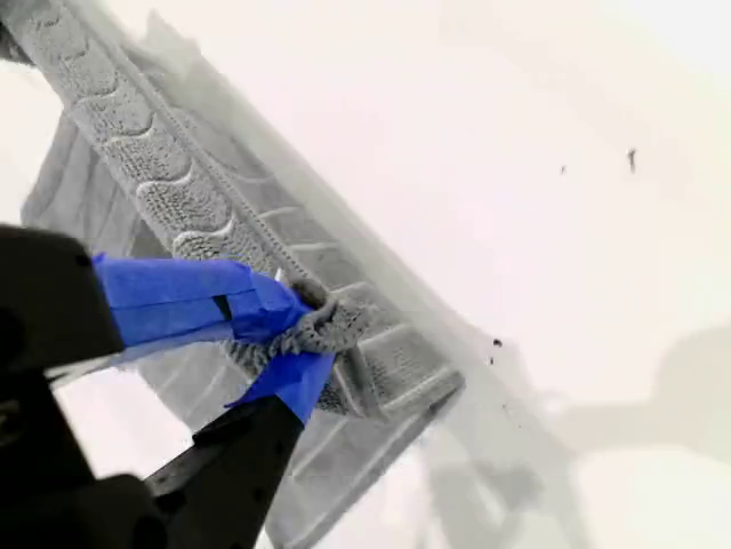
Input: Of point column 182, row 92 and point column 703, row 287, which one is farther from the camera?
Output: point column 182, row 92
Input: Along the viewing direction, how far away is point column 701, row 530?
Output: ~7.1 inches
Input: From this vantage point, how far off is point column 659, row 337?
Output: ~6.9 inches
